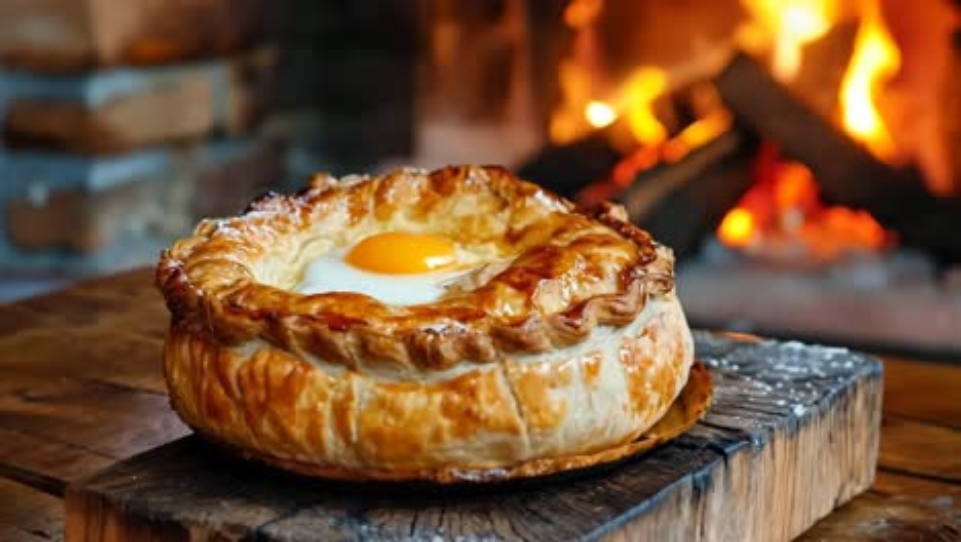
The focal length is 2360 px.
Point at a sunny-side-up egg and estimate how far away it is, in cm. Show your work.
Location: (389, 267)
Endpoints: (302, 278), (471, 263)
Span in the image = sqrt((471 - 302)**2 + (278 - 263)**2) = 170 px
Real span ~ 5.6 cm
Depth = focal length * real span / span in the image = 2360 * 5.6 / 170 = 77.7 cm
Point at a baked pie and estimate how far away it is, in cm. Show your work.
Location: (428, 331)
Endpoints: (173, 319), (690, 343)
Span in the image = sqrt((690 - 173)**2 + (343 - 319)**2) = 518 px
Real span ~ 16.3 cm
Depth = focal length * real span / span in the image = 2360 * 16.3 / 518 = 74.3 cm
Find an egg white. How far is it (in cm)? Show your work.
Location: (374, 282)
Endpoints: (304, 276), (467, 272)
Span in the image = sqrt((467 - 304)**2 + (276 - 272)**2) = 163 px
Real span ~ 5.3 cm
Depth = focal length * real span / span in the image = 2360 * 5.3 / 163 = 76.7 cm
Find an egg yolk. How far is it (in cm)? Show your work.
Location: (401, 253)
Endpoints: (346, 257), (452, 251)
Span in the image = sqrt((452 - 346)**2 + (257 - 251)**2) = 106 px
Real span ~ 3.6 cm
Depth = focal length * real span / span in the image = 2360 * 3.6 / 106 = 80.2 cm
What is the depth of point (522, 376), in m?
0.729
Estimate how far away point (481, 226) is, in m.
0.831
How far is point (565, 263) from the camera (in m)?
0.762
